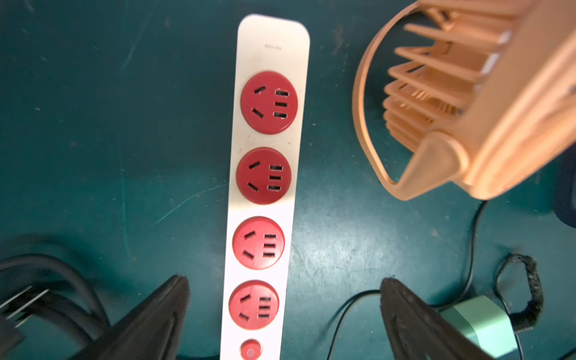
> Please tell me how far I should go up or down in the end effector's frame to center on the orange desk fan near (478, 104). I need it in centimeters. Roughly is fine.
8 cm up.
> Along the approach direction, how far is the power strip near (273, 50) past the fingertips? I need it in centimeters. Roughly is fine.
8 cm.
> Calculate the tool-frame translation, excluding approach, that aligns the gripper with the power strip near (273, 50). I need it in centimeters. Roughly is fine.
1 cm to the left, 10 cm up.
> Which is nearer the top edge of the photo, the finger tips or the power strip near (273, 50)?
The power strip near (273, 50).
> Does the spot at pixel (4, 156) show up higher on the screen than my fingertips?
Yes.
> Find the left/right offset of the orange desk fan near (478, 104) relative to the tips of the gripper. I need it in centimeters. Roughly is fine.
7 cm to the right.
